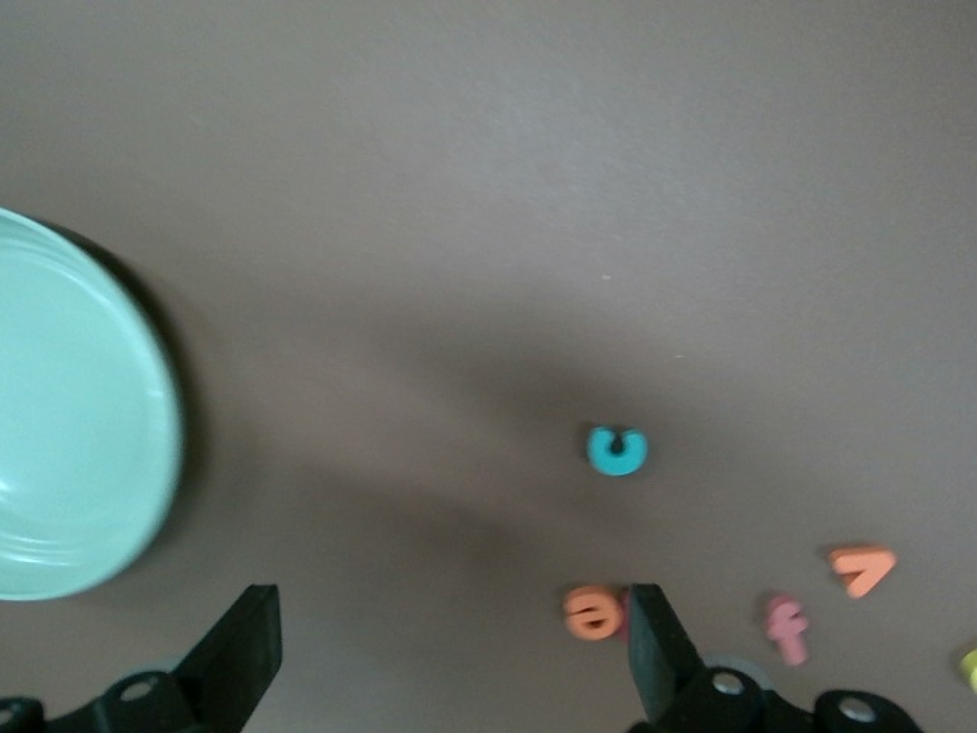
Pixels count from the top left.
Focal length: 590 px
To aim at the green plate located at (89, 405), where should the TCP go, across and up or down (centimeters)? Positive means left and down. -> (19.6, -3.4)
how far ahead along the gripper direction is the green plate located at (89, 405)
Answer in centimeters. -> 13.9
